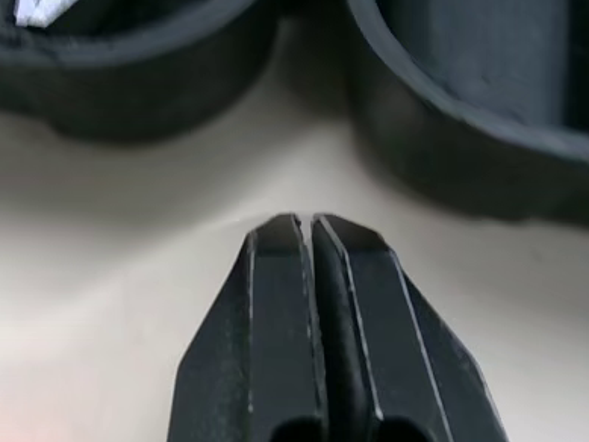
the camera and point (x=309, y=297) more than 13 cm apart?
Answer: no
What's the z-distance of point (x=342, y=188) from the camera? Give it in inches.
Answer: 4.4 in
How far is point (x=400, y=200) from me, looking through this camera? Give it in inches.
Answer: 4.4 in
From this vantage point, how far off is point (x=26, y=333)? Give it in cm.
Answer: 10.8 cm
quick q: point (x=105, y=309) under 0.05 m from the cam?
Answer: no
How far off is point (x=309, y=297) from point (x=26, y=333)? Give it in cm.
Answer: 6.7 cm
